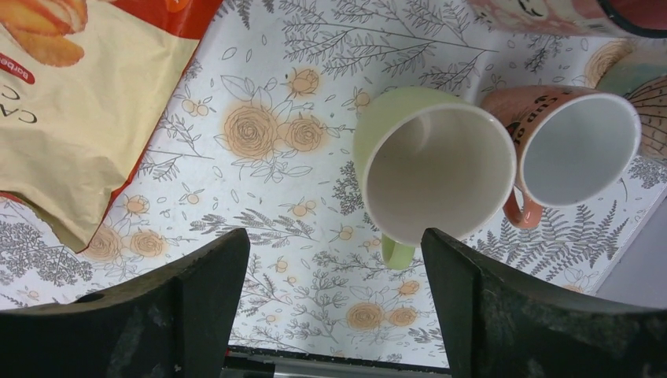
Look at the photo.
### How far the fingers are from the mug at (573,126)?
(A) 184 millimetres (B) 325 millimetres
(A) 184 millimetres

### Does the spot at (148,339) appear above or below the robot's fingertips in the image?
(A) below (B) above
(A) below

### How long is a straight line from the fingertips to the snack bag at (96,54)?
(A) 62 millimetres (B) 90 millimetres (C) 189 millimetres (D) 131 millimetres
(C) 189 millimetres

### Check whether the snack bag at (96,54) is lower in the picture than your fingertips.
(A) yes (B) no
(B) no

